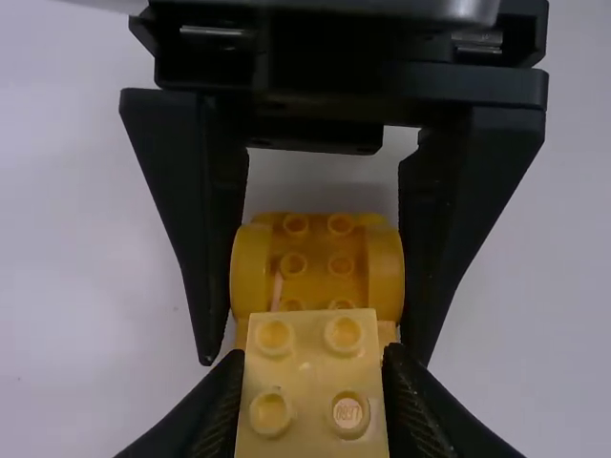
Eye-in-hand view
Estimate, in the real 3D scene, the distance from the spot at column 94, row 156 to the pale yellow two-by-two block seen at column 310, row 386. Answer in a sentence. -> It's about 15.9 centimetres.
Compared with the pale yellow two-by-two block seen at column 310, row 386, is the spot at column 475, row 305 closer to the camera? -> no
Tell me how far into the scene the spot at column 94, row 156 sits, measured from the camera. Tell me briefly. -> Roughly 18.1 centimetres.
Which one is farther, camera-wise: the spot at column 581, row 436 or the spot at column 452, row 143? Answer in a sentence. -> It would be the spot at column 581, row 436.
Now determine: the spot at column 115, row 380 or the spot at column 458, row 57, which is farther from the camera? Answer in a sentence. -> I'd go with the spot at column 115, row 380.
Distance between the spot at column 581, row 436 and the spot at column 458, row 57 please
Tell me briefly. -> Around 12.5 centimetres, point to point.
